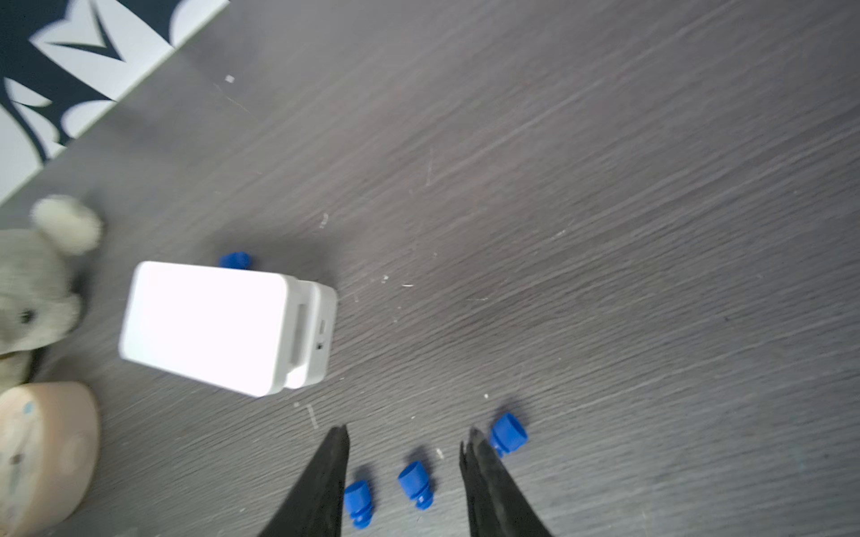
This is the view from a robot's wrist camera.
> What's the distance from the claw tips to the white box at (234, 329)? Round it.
Around 6 inches, I'd say.
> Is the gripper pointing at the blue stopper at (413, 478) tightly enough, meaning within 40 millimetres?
No
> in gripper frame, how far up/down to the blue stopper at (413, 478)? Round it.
It's 4 inches down.
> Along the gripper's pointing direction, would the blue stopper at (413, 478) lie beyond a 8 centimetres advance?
No
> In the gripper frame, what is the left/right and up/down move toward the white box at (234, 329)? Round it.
The gripper should go 4 inches left and 1 inch down.
